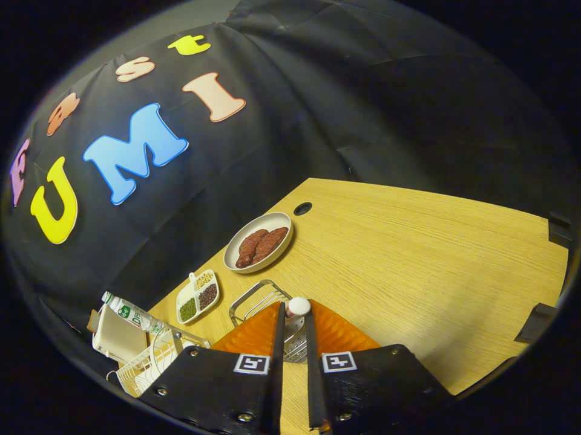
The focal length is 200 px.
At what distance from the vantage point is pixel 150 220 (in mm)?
577

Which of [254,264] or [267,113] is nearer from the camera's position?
[254,264]

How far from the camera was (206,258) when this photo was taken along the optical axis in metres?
0.690

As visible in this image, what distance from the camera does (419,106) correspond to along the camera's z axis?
428mm

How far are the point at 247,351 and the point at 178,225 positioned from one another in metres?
0.676

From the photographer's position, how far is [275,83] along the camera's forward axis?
70.0 cm

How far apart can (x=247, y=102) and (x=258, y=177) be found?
38.6 centimetres

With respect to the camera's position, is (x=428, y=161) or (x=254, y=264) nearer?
(x=254, y=264)

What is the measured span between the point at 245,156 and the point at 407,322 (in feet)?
2.480

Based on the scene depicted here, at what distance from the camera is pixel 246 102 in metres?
0.685

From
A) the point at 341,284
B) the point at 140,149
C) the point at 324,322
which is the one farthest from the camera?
the point at 140,149

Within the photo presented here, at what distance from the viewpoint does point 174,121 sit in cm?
57.7

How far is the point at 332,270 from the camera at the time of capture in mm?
300

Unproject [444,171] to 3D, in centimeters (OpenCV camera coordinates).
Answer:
(51.6, -18.5, 50.4)

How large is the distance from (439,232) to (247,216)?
2.121 ft

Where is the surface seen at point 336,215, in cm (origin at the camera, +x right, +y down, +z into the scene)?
(9.9, -0.4, 42.1)

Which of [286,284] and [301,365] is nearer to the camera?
[301,365]

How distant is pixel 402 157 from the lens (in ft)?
2.006

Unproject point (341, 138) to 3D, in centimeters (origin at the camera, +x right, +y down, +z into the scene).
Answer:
(21.0, -38.0, 74.8)

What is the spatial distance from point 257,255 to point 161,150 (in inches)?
22.57

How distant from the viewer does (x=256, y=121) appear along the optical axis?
2.343ft

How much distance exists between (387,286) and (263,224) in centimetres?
37.1

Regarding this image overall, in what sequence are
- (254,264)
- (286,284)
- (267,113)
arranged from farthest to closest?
1. (267,113)
2. (254,264)
3. (286,284)
